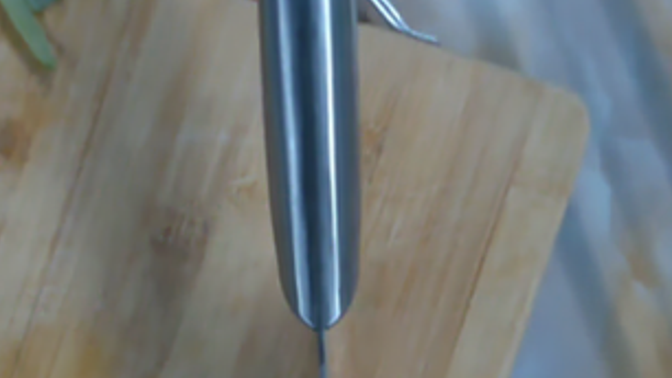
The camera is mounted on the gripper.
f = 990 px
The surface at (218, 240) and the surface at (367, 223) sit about 46 millimetres from each other.
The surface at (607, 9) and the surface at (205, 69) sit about 127 millimetres from each other.
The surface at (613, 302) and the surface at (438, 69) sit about 91 millimetres from each other.
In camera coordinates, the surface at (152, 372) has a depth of 296 millimetres.
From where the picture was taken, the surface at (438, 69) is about 304 millimetres away.
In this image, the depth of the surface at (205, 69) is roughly 306 millimetres.
